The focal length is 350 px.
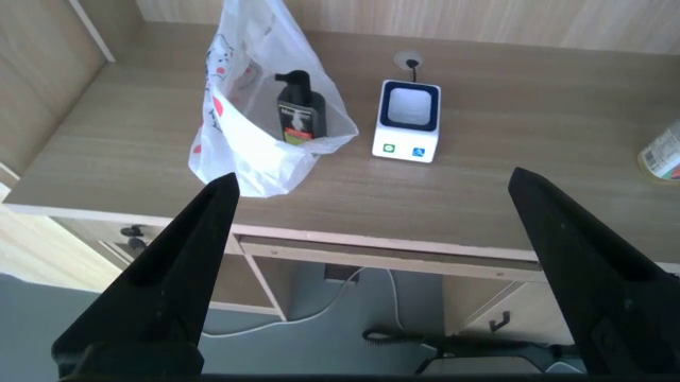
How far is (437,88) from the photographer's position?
1.758 feet

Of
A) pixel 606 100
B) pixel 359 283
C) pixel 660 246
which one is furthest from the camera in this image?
pixel 359 283

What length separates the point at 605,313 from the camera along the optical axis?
0.083 m

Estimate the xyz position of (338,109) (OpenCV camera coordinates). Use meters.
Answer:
(-0.001, -0.135, 0.541)

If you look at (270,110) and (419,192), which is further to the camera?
(270,110)

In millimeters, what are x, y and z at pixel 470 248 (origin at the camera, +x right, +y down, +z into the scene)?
(176, 68, 471)

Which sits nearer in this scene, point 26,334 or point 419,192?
point 419,192

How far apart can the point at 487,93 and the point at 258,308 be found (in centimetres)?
80.6

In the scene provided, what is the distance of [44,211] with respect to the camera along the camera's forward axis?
1.633 ft

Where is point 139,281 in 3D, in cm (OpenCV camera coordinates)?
(-4.7, 2.0, 8.2)

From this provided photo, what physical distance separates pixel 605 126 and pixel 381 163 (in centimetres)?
39.9

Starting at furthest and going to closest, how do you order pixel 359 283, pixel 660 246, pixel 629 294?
1. pixel 359 283
2. pixel 660 246
3. pixel 629 294

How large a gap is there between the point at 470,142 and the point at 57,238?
80.6 centimetres

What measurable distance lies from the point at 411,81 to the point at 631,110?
0.391 m

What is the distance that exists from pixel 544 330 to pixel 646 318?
95.0 centimetres

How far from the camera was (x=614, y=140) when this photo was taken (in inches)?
22.92

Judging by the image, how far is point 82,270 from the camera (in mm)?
913

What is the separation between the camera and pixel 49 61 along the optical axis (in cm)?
56.4

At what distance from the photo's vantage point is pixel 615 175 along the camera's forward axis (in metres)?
0.544

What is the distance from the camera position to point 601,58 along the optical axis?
2.288 feet

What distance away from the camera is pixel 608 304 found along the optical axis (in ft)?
0.267

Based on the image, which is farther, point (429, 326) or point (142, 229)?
point (429, 326)

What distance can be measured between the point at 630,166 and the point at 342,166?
457 mm
